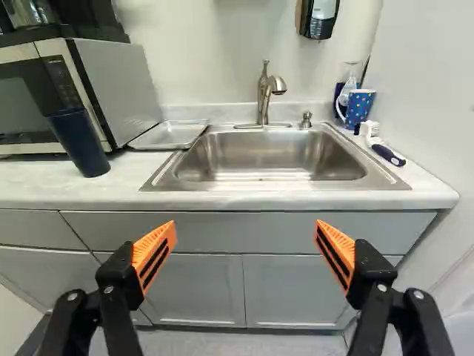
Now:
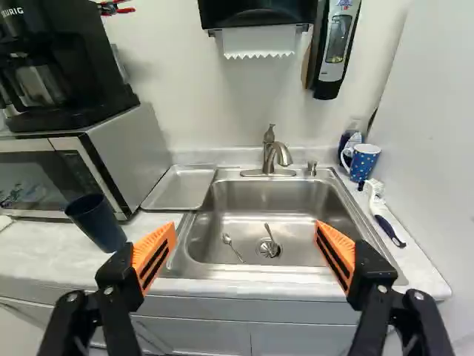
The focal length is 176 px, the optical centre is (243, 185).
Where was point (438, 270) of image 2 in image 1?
[442, 179]
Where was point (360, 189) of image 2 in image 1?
[356, 134]
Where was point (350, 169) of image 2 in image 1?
[346, 117]
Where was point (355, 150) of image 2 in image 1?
[350, 94]
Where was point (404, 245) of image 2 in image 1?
[404, 162]
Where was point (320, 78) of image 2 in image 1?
[313, 15]
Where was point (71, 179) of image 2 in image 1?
[54, 96]
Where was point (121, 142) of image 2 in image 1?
[109, 67]
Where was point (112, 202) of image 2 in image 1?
[97, 128]
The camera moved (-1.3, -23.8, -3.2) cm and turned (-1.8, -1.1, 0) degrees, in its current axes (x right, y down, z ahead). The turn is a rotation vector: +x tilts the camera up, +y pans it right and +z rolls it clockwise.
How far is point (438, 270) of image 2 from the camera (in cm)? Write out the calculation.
Same point in image 1: (442, 179)
Lens distortion: too large to triangulate
Depth ≈ 42.2 cm
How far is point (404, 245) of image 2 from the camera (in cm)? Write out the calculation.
Same point in image 1: (404, 162)
Lens distortion: small
Corrected for the turn = (404, 162) rotated by (1.8, 1.1, 0) degrees = (411, 156)
Shift in y = 156 - 245 = -89 px
Pixels from centre = 156 - 185 = -29 px
Depth = (focal length * move down - pixels from centre * move ahead) / shift = (176 * (-23.8) - (-29) * (-3.2)) / (-89) = (-4188.8 - 92.8) / (-89) = -4281.6 / (-89) = 48.1 cm
